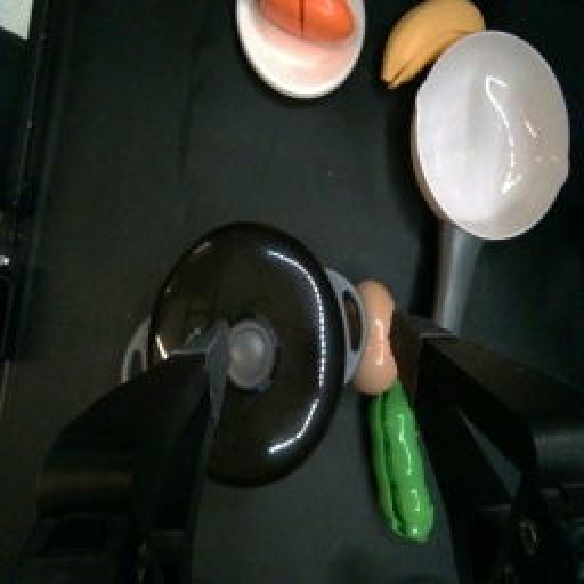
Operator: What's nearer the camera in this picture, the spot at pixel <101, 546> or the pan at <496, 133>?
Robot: The spot at pixel <101, 546>.
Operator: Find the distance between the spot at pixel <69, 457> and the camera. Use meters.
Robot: Approx. 0.071 m.
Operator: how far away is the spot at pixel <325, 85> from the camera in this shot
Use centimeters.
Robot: Approx. 28.0 cm.
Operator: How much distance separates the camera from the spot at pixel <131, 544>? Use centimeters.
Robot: Approx. 6.9 cm.
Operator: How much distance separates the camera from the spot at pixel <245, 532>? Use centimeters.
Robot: Approx. 25.5 cm.
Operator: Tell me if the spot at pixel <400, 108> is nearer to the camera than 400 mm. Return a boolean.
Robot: True
